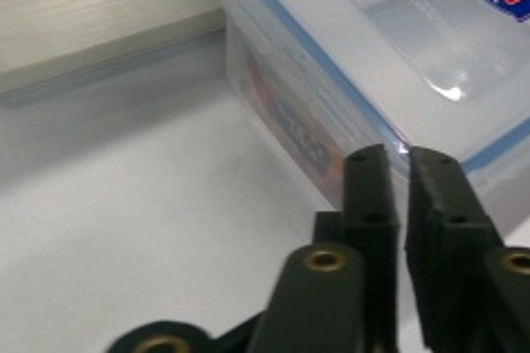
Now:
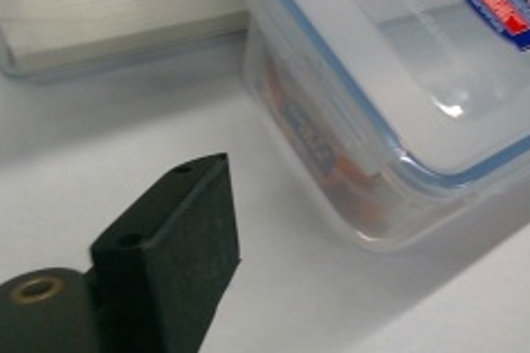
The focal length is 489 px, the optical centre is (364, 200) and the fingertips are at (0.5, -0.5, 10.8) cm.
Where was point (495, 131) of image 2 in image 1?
[499, 112]
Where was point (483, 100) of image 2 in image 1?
[484, 78]
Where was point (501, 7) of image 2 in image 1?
out of view
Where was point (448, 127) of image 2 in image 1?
[448, 112]
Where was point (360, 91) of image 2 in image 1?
[349, 81]
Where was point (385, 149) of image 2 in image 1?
[381, 142]
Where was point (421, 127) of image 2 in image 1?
[418, 114]
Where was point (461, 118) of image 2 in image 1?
[462, 100]
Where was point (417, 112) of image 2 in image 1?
[413, 99]
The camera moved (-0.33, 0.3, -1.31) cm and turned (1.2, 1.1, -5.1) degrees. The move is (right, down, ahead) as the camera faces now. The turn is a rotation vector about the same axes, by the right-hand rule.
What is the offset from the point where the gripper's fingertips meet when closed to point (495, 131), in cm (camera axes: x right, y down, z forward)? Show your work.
In image 1: (499, 112)
Lens distortion: small
Corrected for the turn = (499, 112) rotated by (-1.2, -1.1, 5.1) degrees = (495, 135)
Parallax in y = 135 − 131 = 4 px, too small to triangulate
Depth ≈ 16.9 cm
Right of the camera = (x − centre x) × depth / focal length = (495 − 364) × 16.9 / 489 = 4.5 cm
Down from the camera = (y − centre y) × depth / focal length = (131 − 200) × 16.9 / 489 = -2.4 cm
From the fingertips = (right, down, depth) − fingertips = (4.5, -2.4, 16.9) − (0.5, -0.5, 10.8) = (4.0, -1.9, 6.1) cm
Would the fingertips close on that exact spot? no
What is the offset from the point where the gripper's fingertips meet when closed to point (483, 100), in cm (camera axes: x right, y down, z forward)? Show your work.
In image 1: (484, 78)
Lens distortion: small
Corrected for the turn = (484, 78) rotated by (-1.2, -1.1, 5.1) degrees = (483, 100)
Parallax in x = 483 − 483 = 0 px, too small to triangulate
Depth ≈ 17.5 cm
Right of the camera = (x − centre x) × depth / focal length = (483 − 364) × 17.5 / 489 = 4.3 cm
Down from the camera = (y − centre y) × depth / focal length = (100 − 200) × 17.5 / 489 = -3.6 cm
From the fingertips = (right, down, depth) − fingertips = (4.3, -3.6, 17.5) − (0.5, -0.5, 10.8) = (3.8, -3.1, 6.7) cm
Would the fingertips close on that exact spot? no
